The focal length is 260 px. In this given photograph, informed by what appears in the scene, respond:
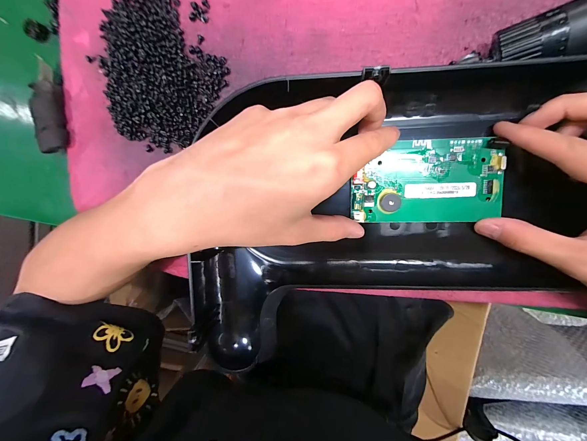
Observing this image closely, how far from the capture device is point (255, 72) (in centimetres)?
20.0

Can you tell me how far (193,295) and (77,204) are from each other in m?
0.141

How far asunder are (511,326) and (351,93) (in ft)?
2.462

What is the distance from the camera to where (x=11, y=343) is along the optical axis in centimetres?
20.0

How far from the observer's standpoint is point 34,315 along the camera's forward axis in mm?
203

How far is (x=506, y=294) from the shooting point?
0.200 m

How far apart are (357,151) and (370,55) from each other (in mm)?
98

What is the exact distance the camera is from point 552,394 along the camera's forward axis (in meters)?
0.503

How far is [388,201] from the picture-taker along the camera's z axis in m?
0.188

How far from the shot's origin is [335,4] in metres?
0.189

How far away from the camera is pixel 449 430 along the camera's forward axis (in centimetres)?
47.7

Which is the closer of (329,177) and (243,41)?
(329,177)

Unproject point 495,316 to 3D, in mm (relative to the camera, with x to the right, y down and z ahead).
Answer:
(490, 233, 623)

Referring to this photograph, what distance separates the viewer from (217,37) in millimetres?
199

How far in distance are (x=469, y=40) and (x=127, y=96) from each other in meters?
0.258

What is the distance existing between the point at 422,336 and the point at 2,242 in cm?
54.7

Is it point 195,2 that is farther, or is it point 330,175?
point 195,2

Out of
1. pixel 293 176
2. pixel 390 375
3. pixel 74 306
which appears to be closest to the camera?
pixel 293 176

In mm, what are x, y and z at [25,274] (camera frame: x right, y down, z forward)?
(-232, 47, 222)

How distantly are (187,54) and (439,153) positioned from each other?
0.205m

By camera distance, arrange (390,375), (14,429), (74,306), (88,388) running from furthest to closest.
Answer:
(390,375), (74,306), (88,388), (14,429)

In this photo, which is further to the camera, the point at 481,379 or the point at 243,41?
the point at 481,379

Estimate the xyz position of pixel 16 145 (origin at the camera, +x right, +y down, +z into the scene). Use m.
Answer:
(-0.257, -0.069, 0.238)
